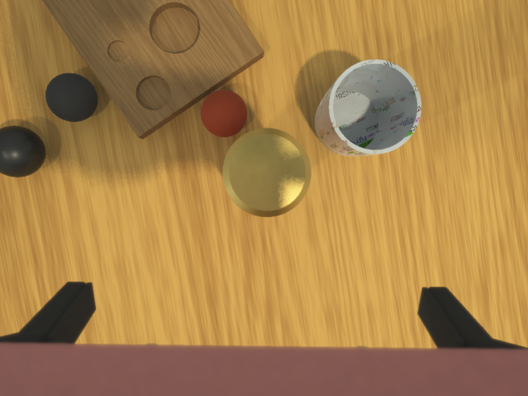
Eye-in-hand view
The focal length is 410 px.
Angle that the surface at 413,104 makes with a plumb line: 1 deg
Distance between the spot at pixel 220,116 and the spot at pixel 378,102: 14 centimetres
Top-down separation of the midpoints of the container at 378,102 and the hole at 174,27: 17 centimetres
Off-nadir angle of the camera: 4 deg
